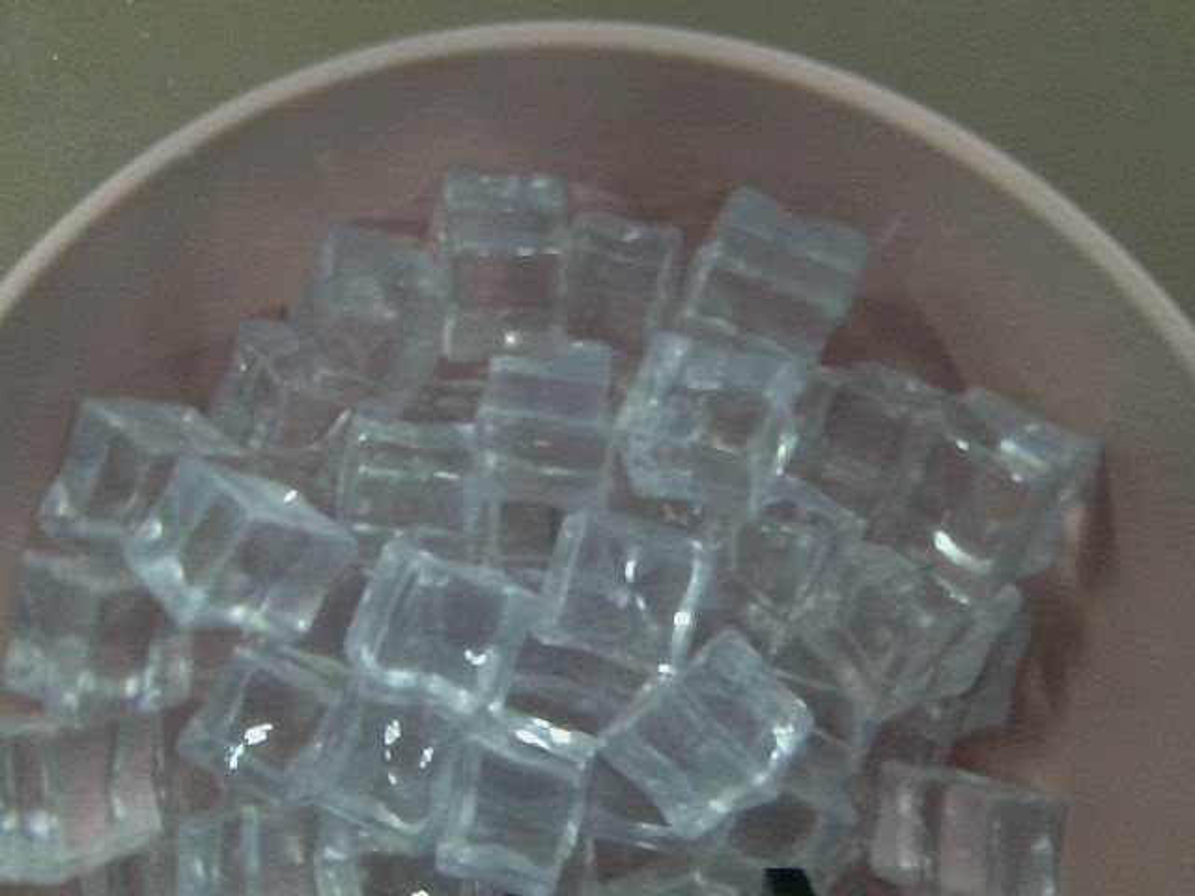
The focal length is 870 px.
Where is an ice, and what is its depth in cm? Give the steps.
Position in the image: (230, 549)
Edge pixels: (157, 504), (316, 609)
Size in pixels = √((316 − 157)² + (609 − 504)²) = 191 px
True size ≈ 3.1 cm
Depth = focal length × true size ÷ size in pixels = 870 × 3.1 ÷ 191 = 14.1 cm
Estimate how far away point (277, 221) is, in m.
0.139
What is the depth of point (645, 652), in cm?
14.6
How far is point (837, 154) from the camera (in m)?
0.119
